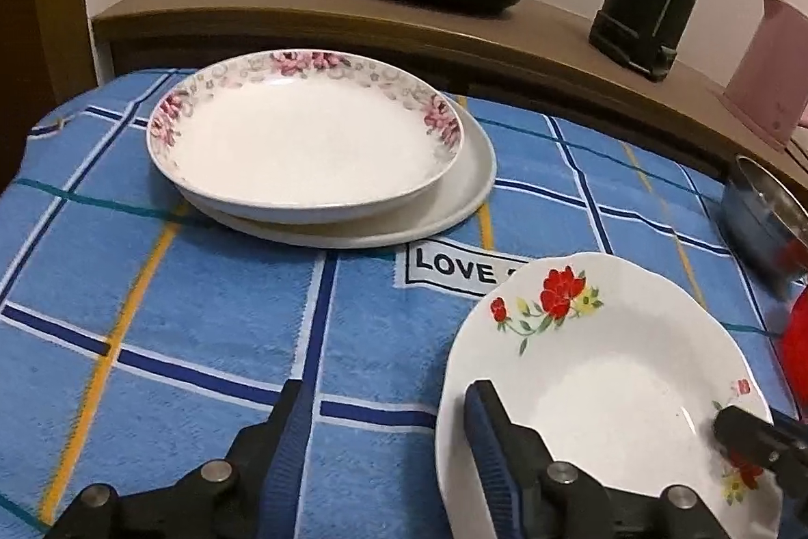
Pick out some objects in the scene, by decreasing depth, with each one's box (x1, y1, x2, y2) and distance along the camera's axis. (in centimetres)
- white plate: [183, 109, 497, 249]; 24.2 cm
- white plate: [146, 49, 463, 224]; 23.9 cm

